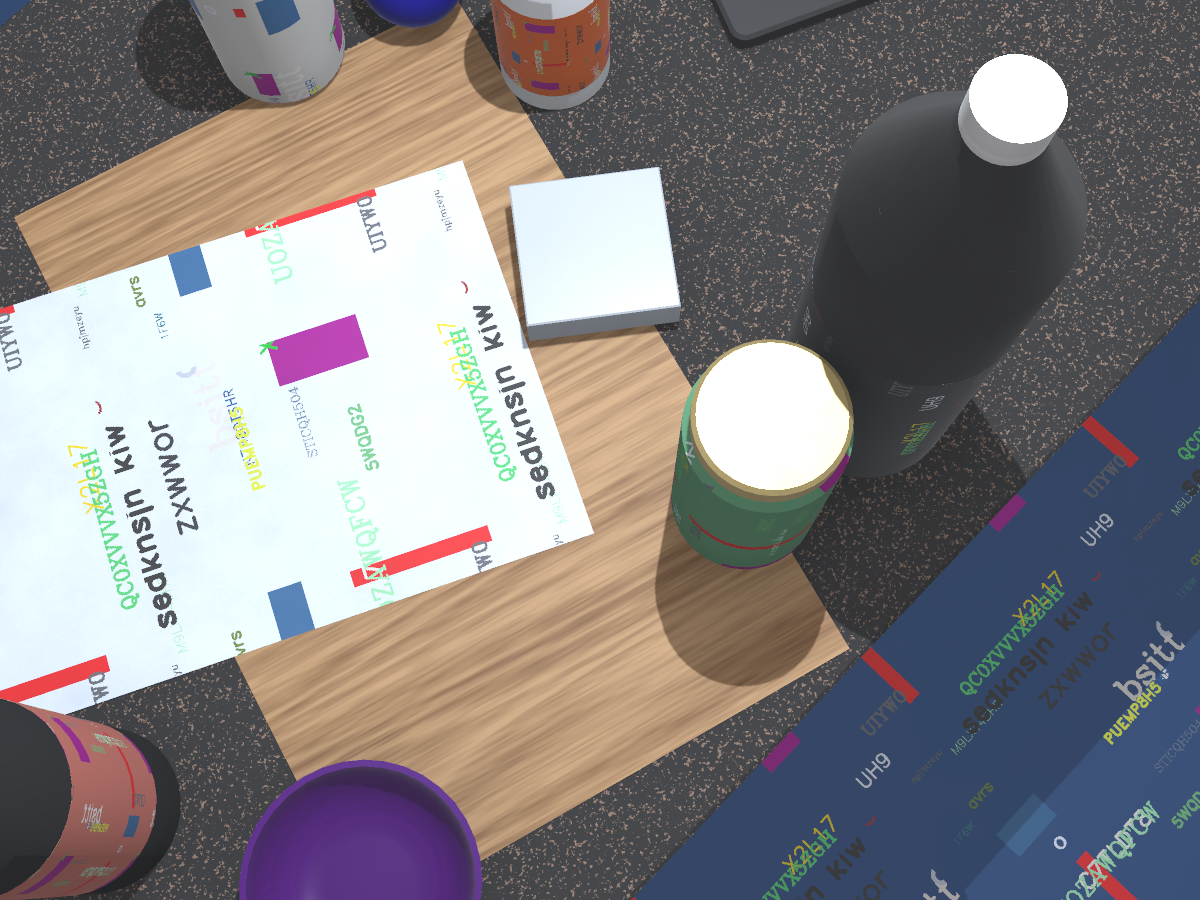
1. From this vantage point, how far off is the surface at column 303, row 285? Report lengths in mm. Number only.
791
2. Has the jar at column 759, row 452 got more than 300 millimetres of space between it and the camera? Yes or no?
yes
3. Which object has the greater depth, the box at column 594, row 253 or the bottle at column 941, row 253?
box
4. What's the depth of the surface at column 497, row 339 in this frame? Report lengths in mm. Number only.
782
